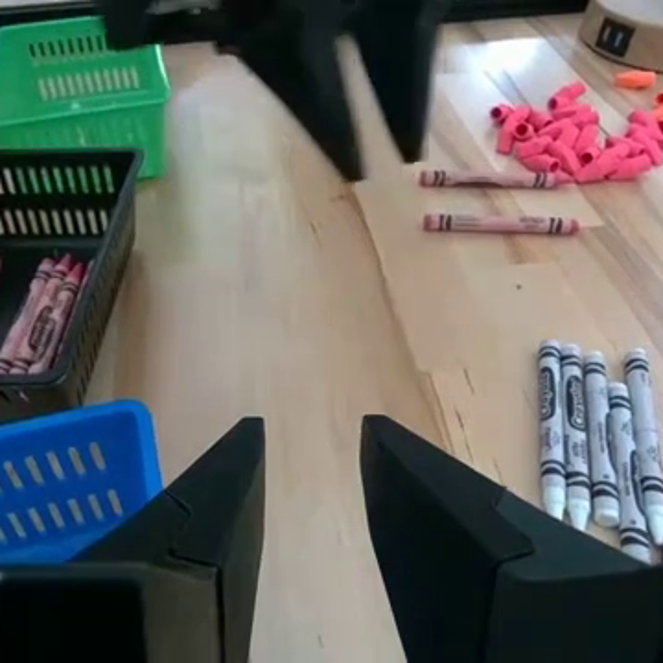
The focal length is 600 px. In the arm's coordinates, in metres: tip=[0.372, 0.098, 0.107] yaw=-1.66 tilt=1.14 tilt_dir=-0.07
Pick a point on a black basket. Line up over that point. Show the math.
Black basket: pixel (35, 203)
Going straight down, the gripper lands at: (313, 649)
Gap right in the picture: about -0.139 m
Gap up in the picture: about 0.217 m
Picture right, in the arm's axes = (cos(yaw), sin(yaw)) = (cos(-1.66), sin(-1.66)) = (-0.089, -0.996)
Picture up, in the arm's axes = (-sin(yaw), cos(yaw)) = (0.996, -0.089)
Move = gap right * picture right + gap up * picture up = -0.139 * (-0.089, -0.996) + 0.217 * (0.996, -0.089) = (0.229, 0.119) m
New position = tip + move = (0.372, 0.098) + (0.229, 0.119) = (0.601, 0.217) m
Length of the move = sqrt(0.229^2 + 0.119^2) = 0.258 m
Lined up already (within 0.02 m)? 0.258 >= 0.02, so no
